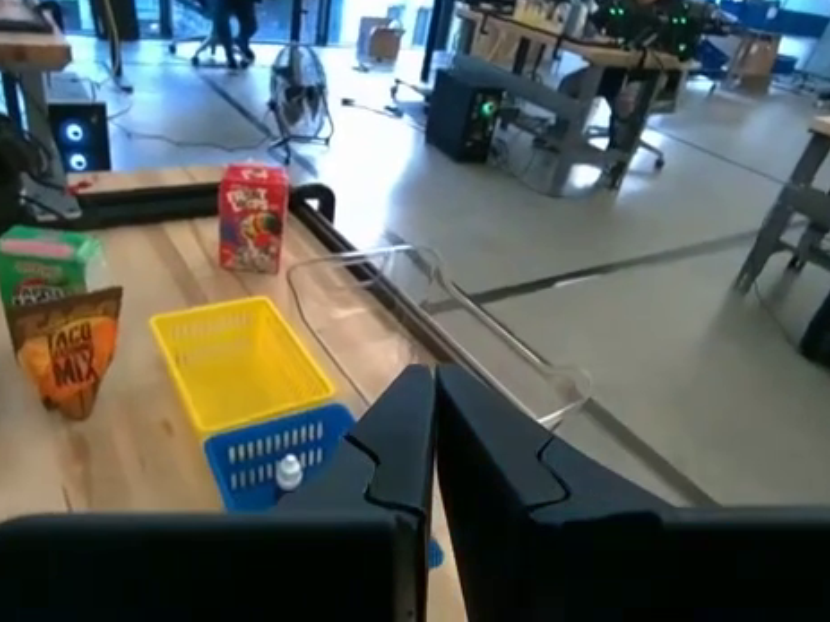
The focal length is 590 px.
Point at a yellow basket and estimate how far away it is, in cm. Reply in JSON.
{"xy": [246, 373], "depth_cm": 55.8}
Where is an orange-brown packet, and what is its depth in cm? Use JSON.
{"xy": [63, 328], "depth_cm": 44.5}
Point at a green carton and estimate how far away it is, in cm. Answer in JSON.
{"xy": [47, 260], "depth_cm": 46.8}
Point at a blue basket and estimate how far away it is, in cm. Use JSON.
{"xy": [246, 450], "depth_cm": 43.3}
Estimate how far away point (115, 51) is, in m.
4.088
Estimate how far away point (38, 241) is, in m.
0.474
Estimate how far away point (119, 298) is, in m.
0.458
